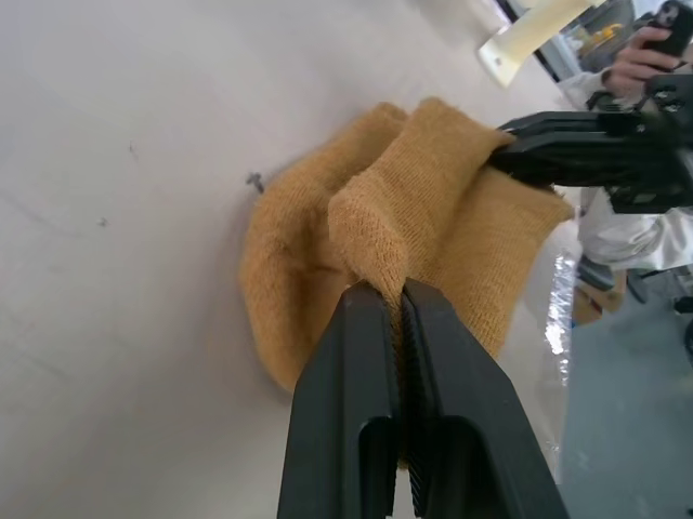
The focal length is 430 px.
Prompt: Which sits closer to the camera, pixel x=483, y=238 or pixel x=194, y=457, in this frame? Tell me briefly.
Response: Pixel x=194, y=457 is nearer the lens.

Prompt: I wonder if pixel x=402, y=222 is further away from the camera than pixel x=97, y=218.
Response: Yes

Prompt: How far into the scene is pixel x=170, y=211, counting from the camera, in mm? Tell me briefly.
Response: 119 mm.

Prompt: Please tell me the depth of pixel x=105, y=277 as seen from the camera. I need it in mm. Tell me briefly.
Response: 101 mm or so.

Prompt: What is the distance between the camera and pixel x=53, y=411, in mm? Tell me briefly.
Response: Somewhere near 84 mm.

